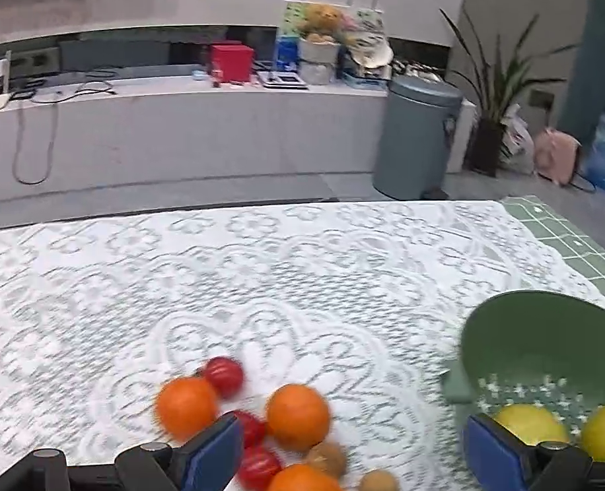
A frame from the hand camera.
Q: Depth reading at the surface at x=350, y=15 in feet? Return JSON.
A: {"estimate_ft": 5.6}
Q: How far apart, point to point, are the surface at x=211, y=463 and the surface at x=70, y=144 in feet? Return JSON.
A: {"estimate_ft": 5.1}
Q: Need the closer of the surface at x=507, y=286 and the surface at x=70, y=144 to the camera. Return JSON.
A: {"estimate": "surface at x=507, y=286"}
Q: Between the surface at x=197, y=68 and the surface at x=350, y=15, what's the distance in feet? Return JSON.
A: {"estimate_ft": 2.0}
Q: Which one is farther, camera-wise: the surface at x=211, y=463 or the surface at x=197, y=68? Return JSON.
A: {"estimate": "surface at x=197, y=68"}
